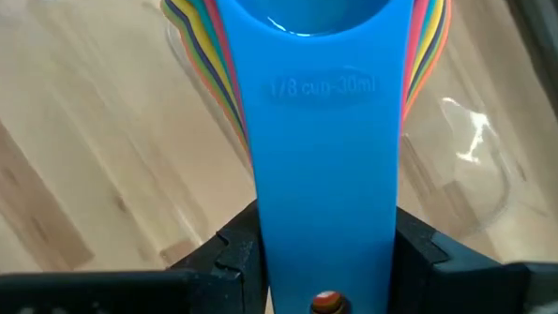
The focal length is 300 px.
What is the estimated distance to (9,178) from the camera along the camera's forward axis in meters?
0.221

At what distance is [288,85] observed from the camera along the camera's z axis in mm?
67

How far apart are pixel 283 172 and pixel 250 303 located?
0.030 metres

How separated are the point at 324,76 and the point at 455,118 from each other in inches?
6.14

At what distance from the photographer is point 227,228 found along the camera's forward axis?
78 mm

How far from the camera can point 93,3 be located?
194 millimetres

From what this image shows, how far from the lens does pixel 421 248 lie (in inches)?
2.54

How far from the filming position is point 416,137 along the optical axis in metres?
0.190

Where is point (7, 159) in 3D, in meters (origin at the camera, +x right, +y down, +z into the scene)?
(-0.191, 0.002, 0.219)

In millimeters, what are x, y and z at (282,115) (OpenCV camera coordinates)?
(1, -9, 69)

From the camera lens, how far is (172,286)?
0.116 feet

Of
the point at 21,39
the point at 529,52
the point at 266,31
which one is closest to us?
the point at 266,31

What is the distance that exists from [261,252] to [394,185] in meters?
0.037

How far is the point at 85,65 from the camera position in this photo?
20.2cm

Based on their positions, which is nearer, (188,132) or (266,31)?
(266,31)

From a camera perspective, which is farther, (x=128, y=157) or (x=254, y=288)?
(x=128, y=157)

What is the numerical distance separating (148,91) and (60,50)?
0.064 m

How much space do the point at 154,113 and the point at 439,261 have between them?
19.1 centimetres

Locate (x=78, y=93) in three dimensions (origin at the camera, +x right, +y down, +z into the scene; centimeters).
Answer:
(-13.4, -4.3, 20.6)

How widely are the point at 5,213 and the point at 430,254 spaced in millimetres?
284

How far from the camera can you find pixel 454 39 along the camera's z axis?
177 mm

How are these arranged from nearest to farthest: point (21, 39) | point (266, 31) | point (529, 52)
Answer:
point (266, 31), point (529, 52), point (21, 39)

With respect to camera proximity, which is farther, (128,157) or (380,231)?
(128,157)
